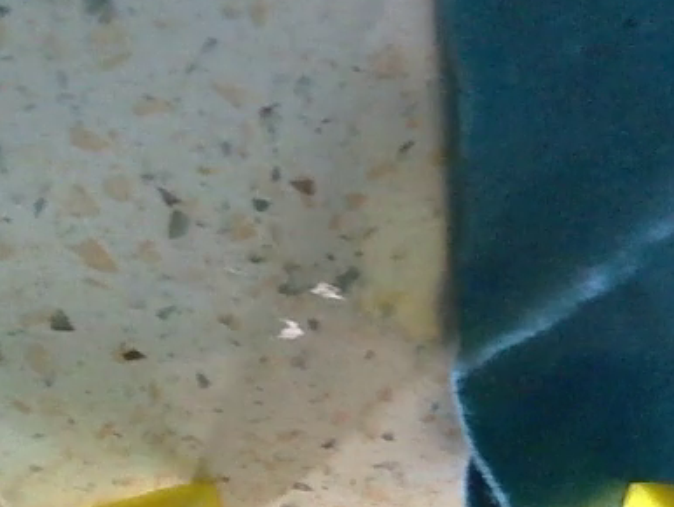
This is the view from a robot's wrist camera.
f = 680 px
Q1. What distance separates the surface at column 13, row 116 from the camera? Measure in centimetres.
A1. approx. 6.5 centimetres

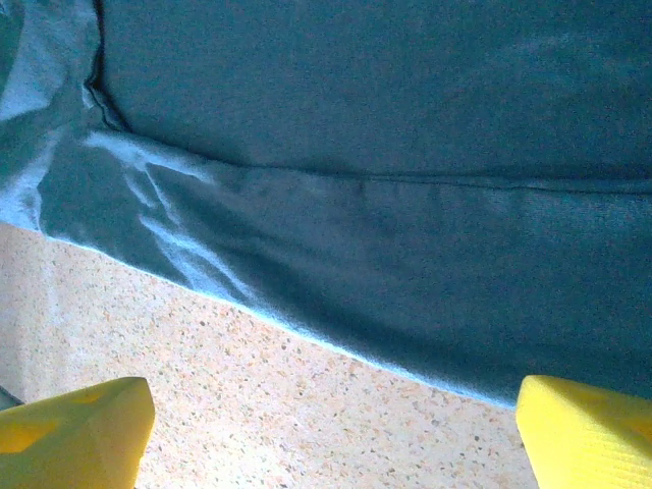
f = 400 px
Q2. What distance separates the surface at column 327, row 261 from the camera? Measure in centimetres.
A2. approx. 18.4 centimetres

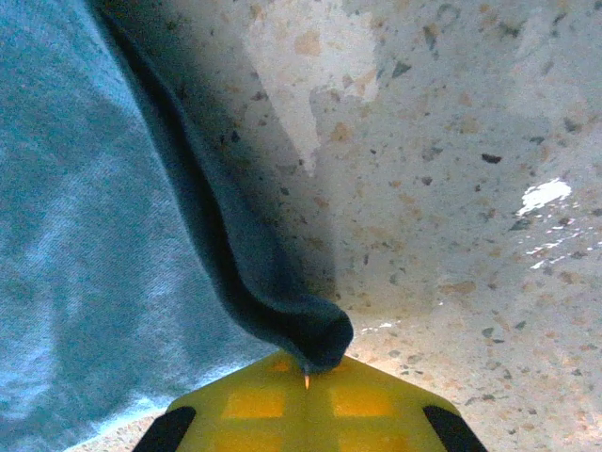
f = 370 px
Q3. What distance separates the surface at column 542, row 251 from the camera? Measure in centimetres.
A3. approx. 7.4 centimetres

